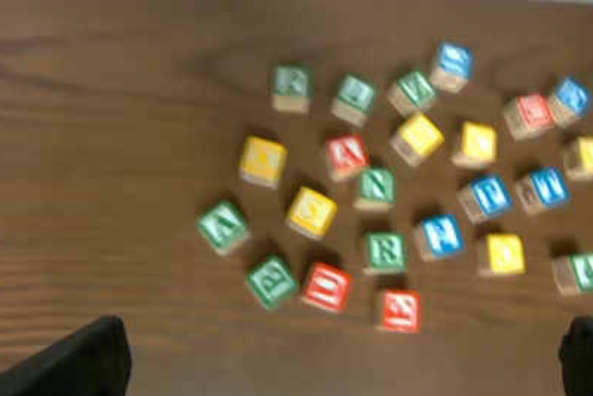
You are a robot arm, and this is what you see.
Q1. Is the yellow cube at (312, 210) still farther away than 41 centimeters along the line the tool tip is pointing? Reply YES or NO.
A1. NO

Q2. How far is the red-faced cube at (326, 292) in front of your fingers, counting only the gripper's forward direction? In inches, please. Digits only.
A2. 9.1

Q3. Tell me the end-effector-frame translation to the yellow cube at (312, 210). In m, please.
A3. left: 0.023 / down: 0.132 / forward: 0.276

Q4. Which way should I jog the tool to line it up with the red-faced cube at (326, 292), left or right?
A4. left

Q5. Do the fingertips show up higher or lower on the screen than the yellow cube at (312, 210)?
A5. lower

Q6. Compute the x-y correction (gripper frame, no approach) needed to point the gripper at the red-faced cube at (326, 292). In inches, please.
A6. left: 0.5 / down: 7.1

